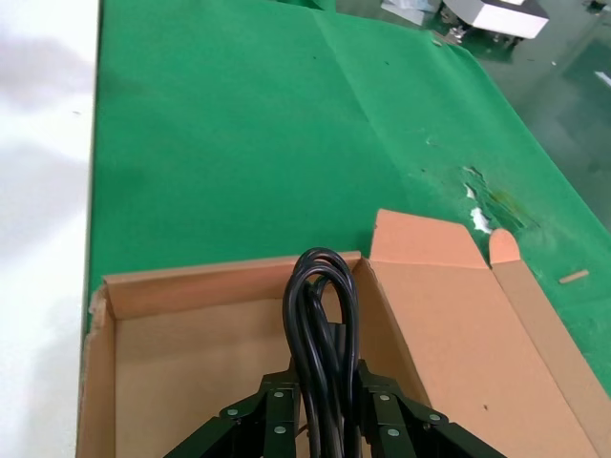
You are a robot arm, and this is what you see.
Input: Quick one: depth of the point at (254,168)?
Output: 0.368 meters
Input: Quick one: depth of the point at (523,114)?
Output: 2.177 meters
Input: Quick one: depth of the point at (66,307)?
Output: 0.243 meters
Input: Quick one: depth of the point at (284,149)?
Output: 0.396 meters
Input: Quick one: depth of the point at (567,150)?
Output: 2.101 meters
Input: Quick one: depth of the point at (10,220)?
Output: 0.264 meters
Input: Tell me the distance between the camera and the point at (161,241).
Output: 0.296 meters
